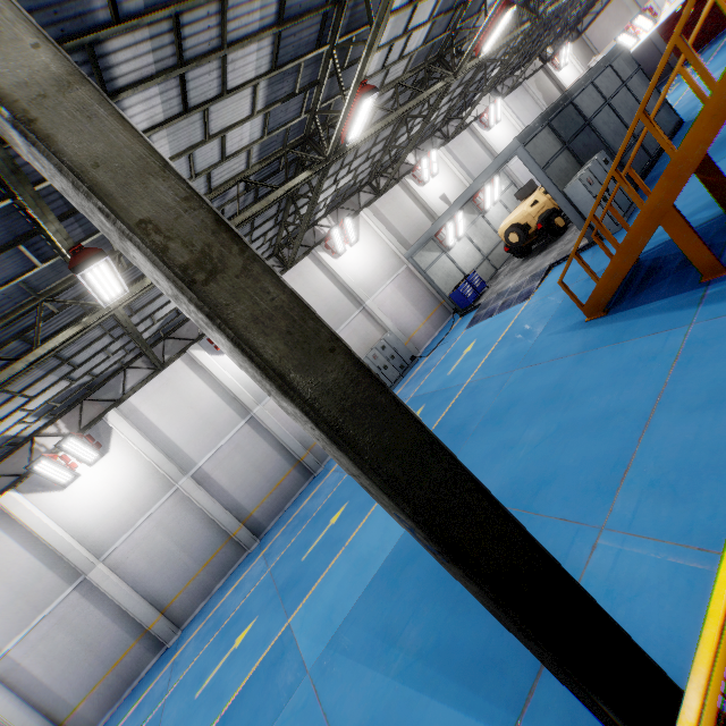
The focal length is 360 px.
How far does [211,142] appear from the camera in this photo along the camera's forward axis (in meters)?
8.45

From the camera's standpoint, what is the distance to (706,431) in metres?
4.43

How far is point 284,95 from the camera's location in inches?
360

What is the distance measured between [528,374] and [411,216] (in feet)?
52.5

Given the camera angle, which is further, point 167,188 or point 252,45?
point 252,45

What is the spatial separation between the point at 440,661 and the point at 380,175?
22854mm

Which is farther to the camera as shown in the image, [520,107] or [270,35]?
[520,107]

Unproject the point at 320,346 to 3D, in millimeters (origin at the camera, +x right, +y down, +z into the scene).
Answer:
(-224, -87, 1911)

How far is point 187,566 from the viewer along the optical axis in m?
14.3

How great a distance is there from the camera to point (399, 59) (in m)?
12.2

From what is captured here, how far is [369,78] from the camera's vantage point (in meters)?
11.6

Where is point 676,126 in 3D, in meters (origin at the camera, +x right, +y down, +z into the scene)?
(13.76, -10.37, 15.92)

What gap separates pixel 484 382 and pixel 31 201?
10.1 meters

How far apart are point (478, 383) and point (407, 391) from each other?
5427 millimetres

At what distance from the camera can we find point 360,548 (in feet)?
28.0

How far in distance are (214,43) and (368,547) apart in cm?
1046

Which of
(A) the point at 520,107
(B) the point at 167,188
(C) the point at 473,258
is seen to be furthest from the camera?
(A) the point at 520,107

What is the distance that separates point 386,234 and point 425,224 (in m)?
3.17

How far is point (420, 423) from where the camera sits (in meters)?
2.03

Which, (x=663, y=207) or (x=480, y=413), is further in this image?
(x=480, y=413)

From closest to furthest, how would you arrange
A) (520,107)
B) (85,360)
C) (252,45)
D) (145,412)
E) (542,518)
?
1. (542,518)
2. (252,45)
3. (85,360)
4. (145,412)
5. (520,107)

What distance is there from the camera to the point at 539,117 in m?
12.5

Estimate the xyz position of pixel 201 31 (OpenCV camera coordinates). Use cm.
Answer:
(-272, -558, 610)
